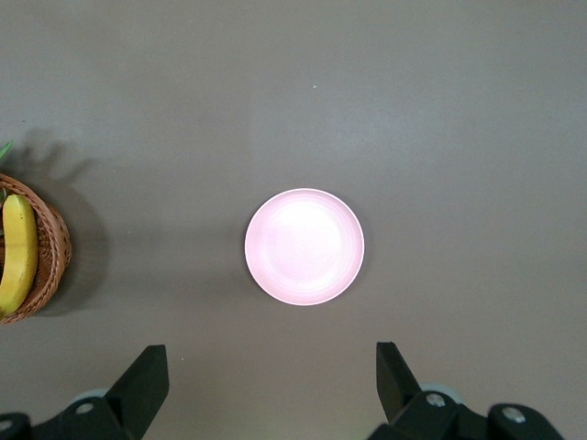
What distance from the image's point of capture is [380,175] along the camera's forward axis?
59.1 centimetres

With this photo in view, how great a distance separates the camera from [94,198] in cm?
59.9

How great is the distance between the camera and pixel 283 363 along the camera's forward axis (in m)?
0.637

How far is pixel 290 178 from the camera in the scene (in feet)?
1.946

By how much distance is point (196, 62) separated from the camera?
570 mm

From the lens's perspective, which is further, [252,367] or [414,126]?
[252,367]

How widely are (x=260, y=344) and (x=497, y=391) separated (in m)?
0.440

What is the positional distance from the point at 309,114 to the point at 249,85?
0.107 meters

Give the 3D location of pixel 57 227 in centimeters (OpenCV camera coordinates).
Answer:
(-37.1, 1.0, 54.7)

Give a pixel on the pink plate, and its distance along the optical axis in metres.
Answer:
(304, 246), 0.602 metres

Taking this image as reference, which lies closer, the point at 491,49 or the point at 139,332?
the point at 491,49

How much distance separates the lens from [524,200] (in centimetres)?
59.5

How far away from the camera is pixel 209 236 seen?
23.90 inches

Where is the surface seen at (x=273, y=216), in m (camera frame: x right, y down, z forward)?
(-0.037, -0.008, 0.594)

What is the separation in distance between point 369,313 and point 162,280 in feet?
1.199

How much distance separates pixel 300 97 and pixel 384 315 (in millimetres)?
399

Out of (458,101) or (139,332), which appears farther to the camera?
(139,332)

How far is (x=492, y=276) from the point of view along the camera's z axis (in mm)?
613
